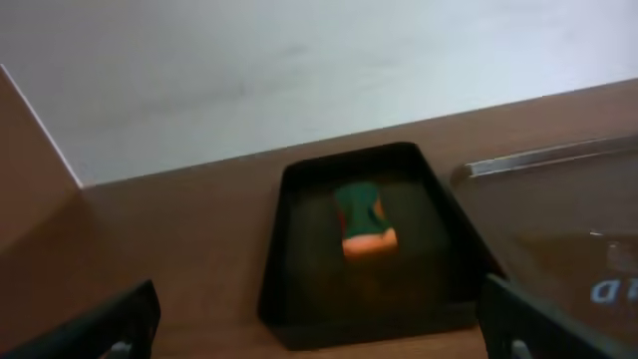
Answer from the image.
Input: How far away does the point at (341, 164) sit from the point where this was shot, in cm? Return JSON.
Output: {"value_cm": 47}
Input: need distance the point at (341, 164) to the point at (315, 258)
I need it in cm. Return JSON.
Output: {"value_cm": 16}
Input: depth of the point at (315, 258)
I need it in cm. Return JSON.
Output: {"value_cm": 35}
